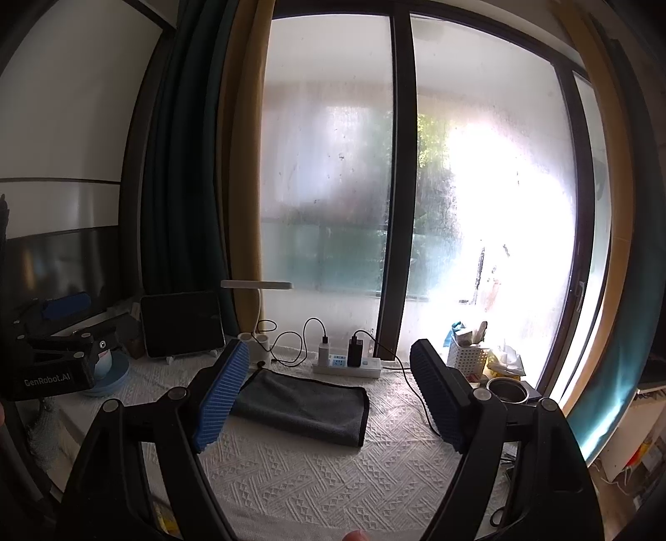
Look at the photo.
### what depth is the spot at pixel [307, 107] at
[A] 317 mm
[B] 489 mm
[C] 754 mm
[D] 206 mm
C

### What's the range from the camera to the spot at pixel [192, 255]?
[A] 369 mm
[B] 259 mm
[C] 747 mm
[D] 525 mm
C

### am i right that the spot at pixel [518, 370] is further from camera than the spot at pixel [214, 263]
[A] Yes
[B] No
B

